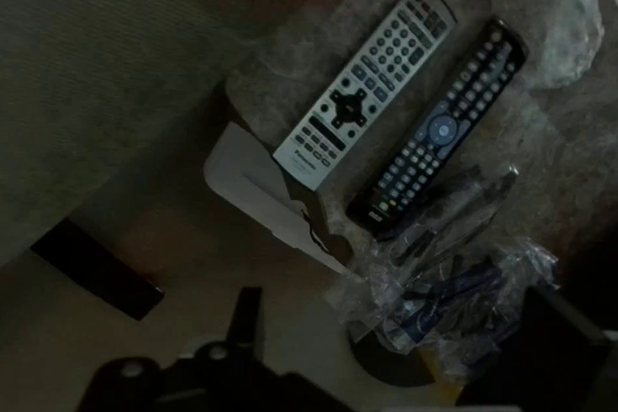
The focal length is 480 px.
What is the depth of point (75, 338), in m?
1.076
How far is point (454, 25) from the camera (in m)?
0.413
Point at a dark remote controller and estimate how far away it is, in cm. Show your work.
Location: (473, 87)
Edge pixels: (365, 228), (514, 32)
Apparent size = √((514 − 365)² + (228 − 32)²) = 246 px
True size ≈ 20.9 cm
Depth = focal length × true size ÷ apparent size = 480 × 20.9 ÷ 246 = 40.8 cm
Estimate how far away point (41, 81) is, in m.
0.281
